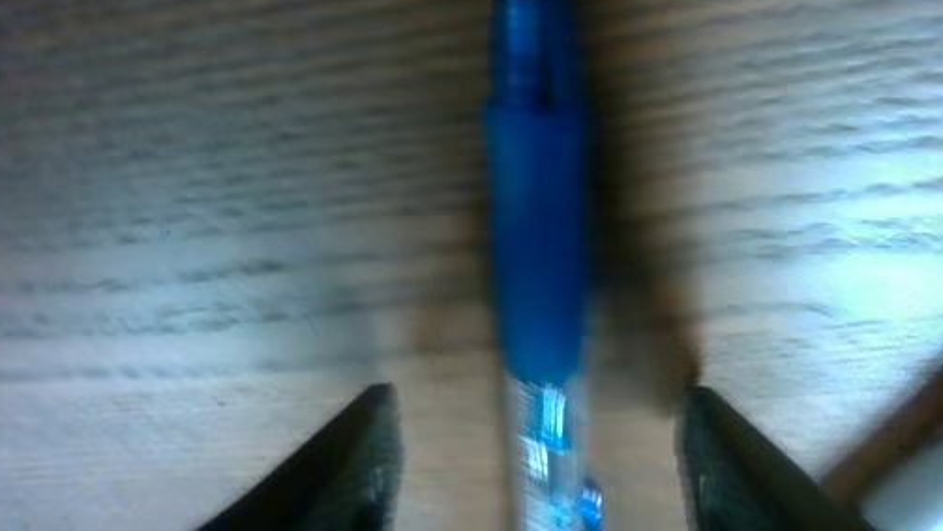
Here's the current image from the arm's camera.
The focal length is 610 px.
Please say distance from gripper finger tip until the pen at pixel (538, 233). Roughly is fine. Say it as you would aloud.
Four centimetres.
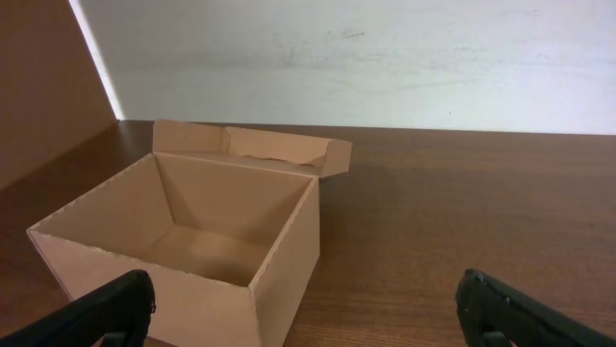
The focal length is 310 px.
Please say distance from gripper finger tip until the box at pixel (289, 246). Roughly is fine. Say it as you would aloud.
Fourteen centimetres.
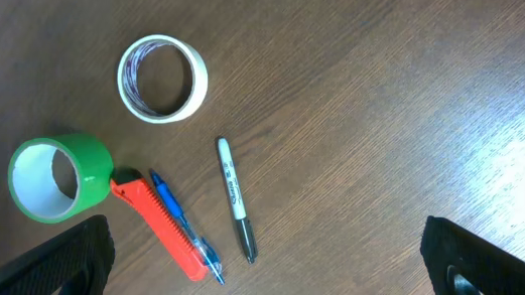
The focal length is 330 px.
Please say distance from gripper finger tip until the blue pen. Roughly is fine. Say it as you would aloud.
Twenty-nine centimetres.
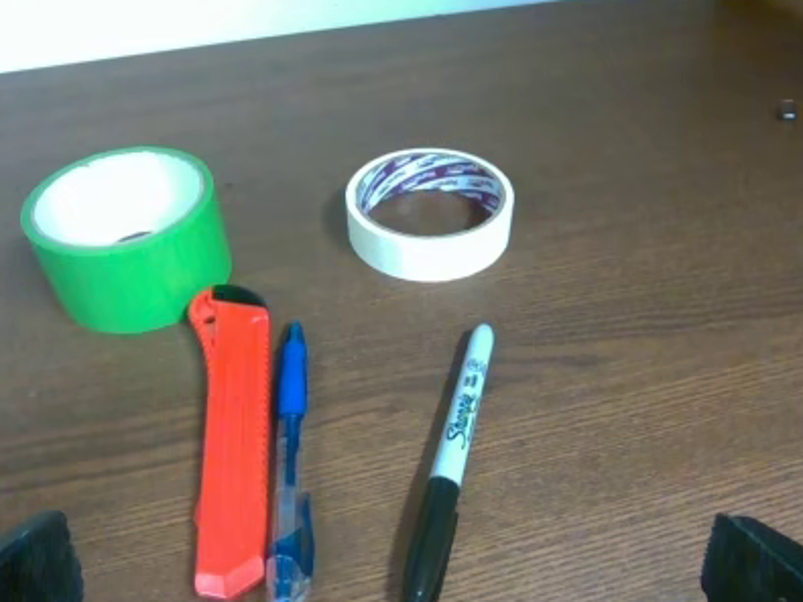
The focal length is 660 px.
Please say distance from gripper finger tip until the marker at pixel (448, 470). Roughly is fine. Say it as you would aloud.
Sixteen centimetres.
